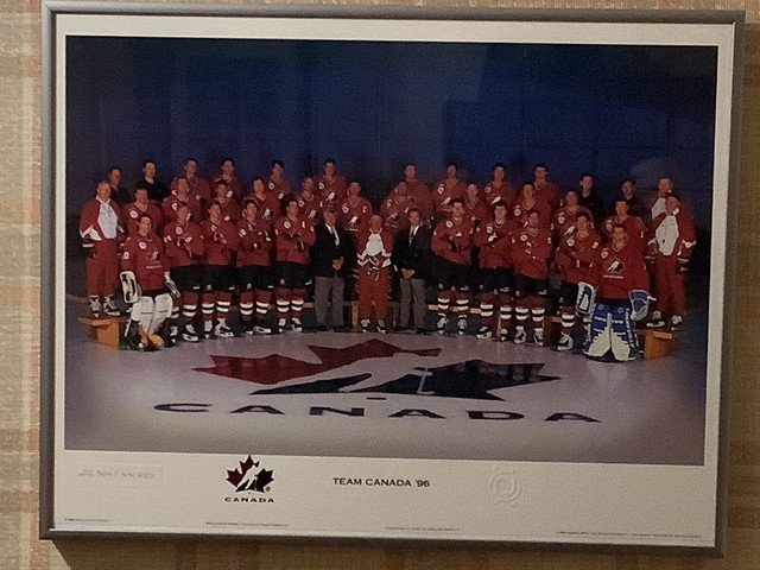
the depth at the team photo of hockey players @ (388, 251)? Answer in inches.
about 39.6 in

